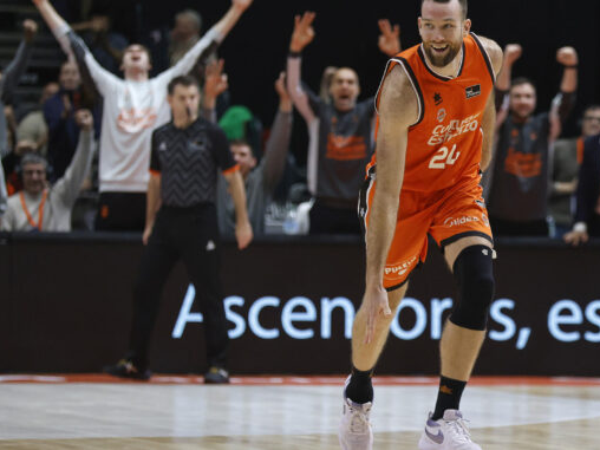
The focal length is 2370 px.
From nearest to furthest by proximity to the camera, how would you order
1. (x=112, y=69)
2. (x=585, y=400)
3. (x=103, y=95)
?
(x=585, y=400) → (x=103, y=95) → (x=112, y=69)

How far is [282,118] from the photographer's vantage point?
19.4 m

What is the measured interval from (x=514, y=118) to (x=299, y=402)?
16.6 feet

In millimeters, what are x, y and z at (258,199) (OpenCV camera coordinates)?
(-352, -218, 19904)

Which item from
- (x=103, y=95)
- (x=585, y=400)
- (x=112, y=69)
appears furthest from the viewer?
(x=112, y=69)

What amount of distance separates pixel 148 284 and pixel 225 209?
3.09 m

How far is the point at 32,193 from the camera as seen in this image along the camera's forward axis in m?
19.3

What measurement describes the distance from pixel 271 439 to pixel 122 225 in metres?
7.12

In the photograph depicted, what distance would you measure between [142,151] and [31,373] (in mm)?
1880

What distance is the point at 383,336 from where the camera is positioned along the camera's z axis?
10.4m

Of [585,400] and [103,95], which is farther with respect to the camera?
[103,95]

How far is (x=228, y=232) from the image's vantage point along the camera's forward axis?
64.9 feet

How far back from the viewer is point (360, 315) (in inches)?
398

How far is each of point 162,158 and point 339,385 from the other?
6.86ft

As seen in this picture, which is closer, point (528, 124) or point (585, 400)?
point (585, 400)

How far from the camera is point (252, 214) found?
19841mm

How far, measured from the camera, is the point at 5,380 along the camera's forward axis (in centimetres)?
1693

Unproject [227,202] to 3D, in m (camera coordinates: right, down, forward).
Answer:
(-0.61, -0.19, 19.87)

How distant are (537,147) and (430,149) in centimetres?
900

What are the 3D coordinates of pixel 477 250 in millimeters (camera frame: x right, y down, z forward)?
(745, 109, 9953)

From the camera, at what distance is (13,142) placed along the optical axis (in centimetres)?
2261

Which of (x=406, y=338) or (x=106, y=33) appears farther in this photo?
(x=106, y=33)

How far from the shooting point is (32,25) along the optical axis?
2054 cm
